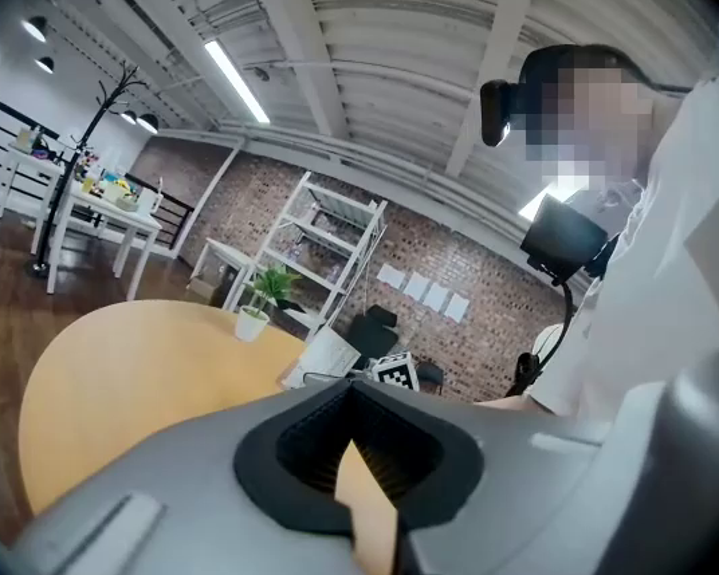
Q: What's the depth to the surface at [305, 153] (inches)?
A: Somewhere near 113.3 in.
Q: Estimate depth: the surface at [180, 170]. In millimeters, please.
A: 3072 mm or so.
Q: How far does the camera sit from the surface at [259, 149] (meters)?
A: It's about 3.020 m away.
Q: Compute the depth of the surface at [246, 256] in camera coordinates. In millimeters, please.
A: It's roughly 2562 mm from the lens.
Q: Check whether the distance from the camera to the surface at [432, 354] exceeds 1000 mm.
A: yes
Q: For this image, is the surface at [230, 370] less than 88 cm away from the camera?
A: yes
